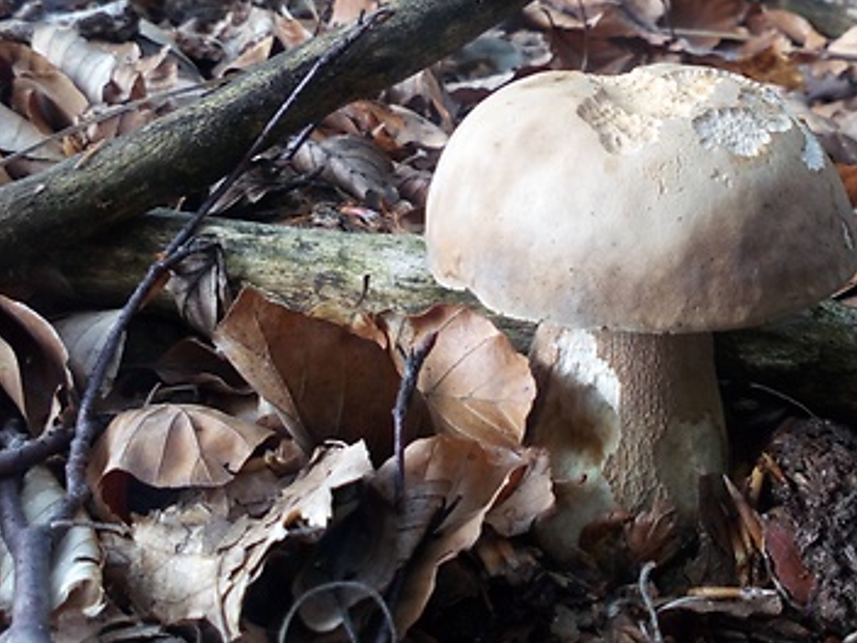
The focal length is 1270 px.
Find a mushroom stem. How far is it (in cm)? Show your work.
Pixel: (626, 422)
Opposite edges: (570, 546), (643, 334)
Apparent span = sqrt((643 - 570)**2 + (546 - 334)**2) = 224 px
Actual span ~ 5.7 cm
Depth = focal length * actual span / apparent span = 1270 * 5.7 / 224 = 32.3 cm
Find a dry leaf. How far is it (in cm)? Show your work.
Pixel: (312, 373)
Opposite edges: (225, 315), (390, 429)
Apparent span = sqrt((390 - 225)**2 + (429 - 315)**2) = 201 px
Actual span ~ 4.9 cm
Depth = focal length * actual span / apparent span = 1270 * 4.9 / 201 = 31.0 cm
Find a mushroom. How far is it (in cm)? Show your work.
Pixel: (636, 259)
Opposite edges: (568, 546), (661, 64)
Apparent span = sqrt((661 - 568)**2 + (546 - 64)**2) = 491 px
Actual span ~ 11.2 cm
Depth = focal length * actual span / apparent span = 1270 * 11.2 / 491 = 29.0 cm
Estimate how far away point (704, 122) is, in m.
0.294
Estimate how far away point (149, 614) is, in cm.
26.8
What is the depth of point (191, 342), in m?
0.335
